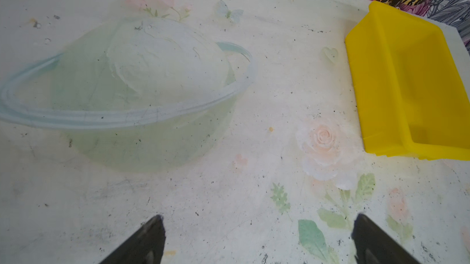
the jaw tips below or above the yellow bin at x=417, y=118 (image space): below
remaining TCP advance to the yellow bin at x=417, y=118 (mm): 274
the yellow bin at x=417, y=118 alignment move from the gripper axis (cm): 31 to the right / 8 down
